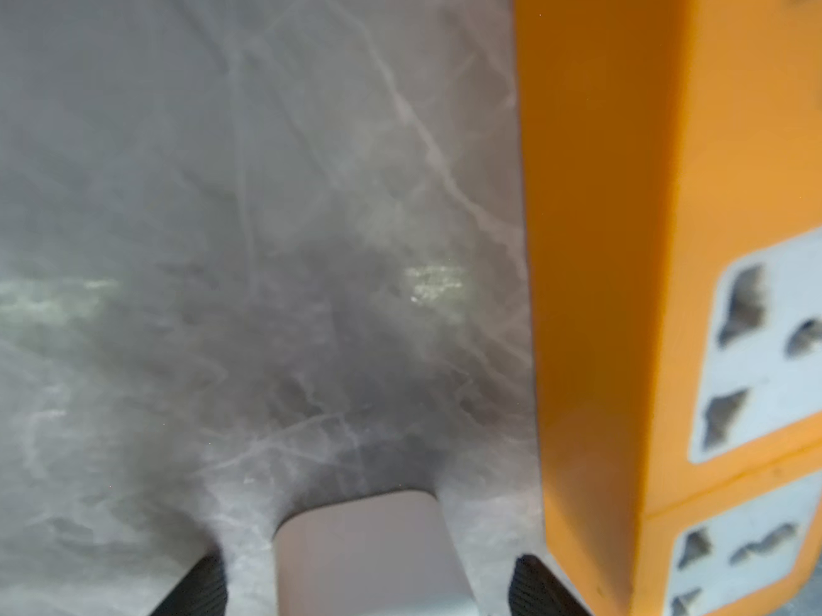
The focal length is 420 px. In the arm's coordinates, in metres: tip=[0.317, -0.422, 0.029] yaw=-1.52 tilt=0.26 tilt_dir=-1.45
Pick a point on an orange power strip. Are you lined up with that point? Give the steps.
Orange power strip: at (624, 297)
Spot straight below the gripper: (372, 579)
Gap right in the image: about 0.032 m
Gap up in the image: about 0.065 m
Image right, in the arm's axes = (cos(yaw), sin(yaw)) = (cos(-1.52), sin(-1.52)) = (0.051, -0.999)
Image up, in the arm's axes = (-sin(yaw), cos(yaw)) = (0.999, 0.051)
Move = gap right * image right + gap up * image up = 0.032 * (0.051, -0.999) + 0.065 * (0.999, 0.051) = (0.067, -0.029) m
Goal = tip + move = (0.317, -0.422) + (0.067, -0.029) = (0.384, -0.451) m
Length of the move = sqrt(0.067^2 + (-0.029)^2) = 0.073 m
Lined up (within 0.02 m)? 0.073 >= 0.02, so no
